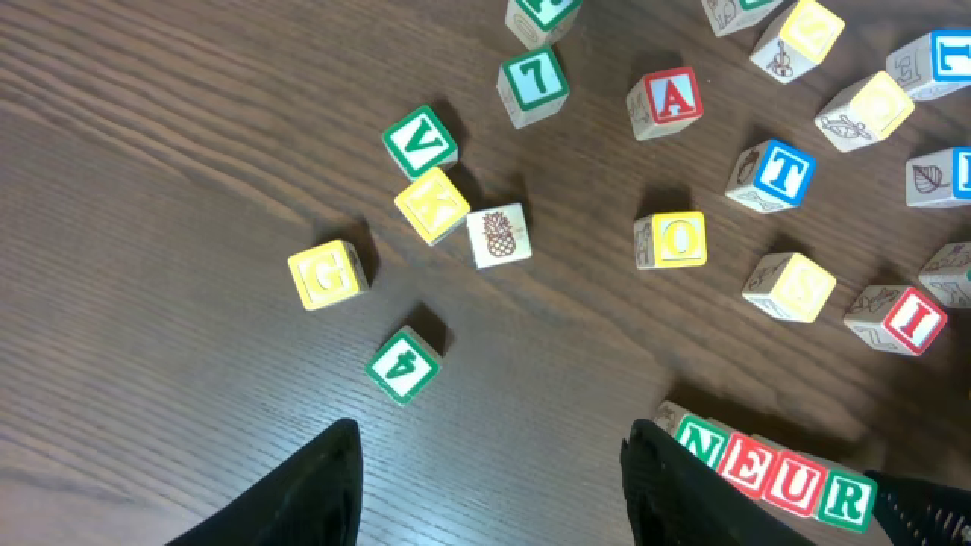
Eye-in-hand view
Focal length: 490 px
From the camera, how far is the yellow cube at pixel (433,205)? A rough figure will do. 26 cm
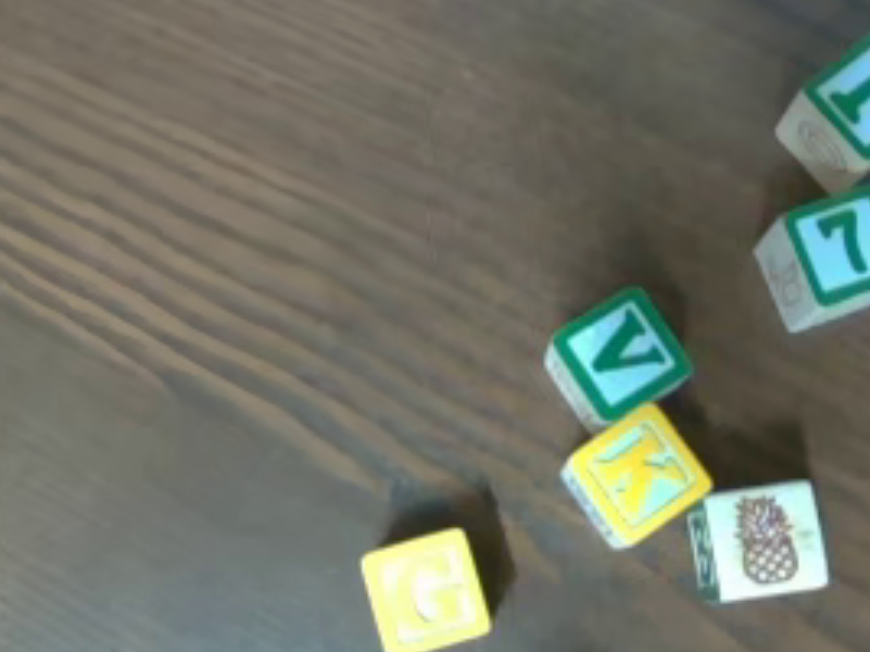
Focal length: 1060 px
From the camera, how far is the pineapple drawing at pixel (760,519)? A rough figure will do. 29 cm
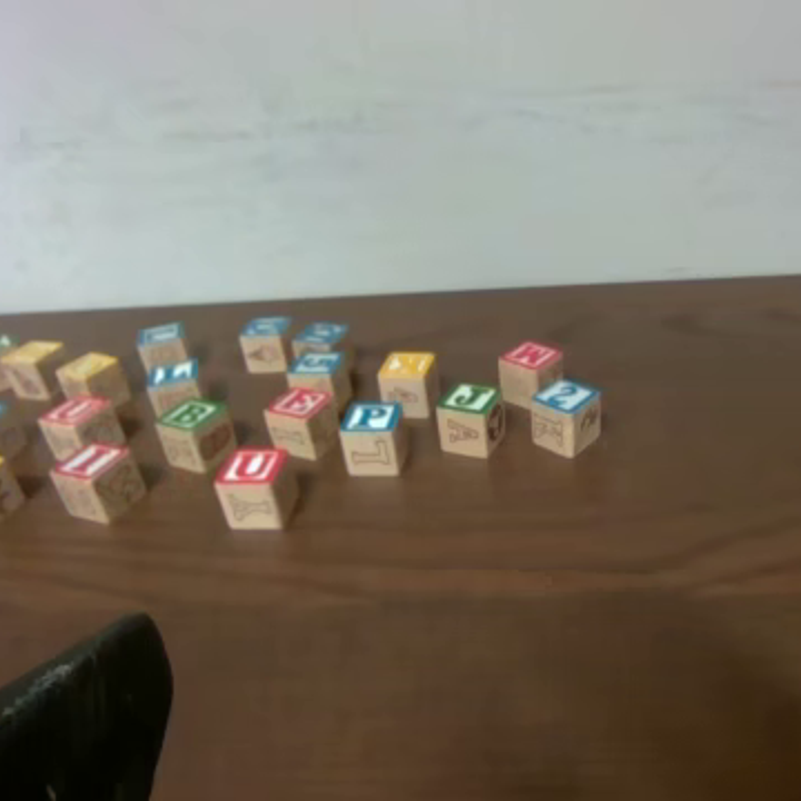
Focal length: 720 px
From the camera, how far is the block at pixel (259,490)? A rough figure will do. 36 cm
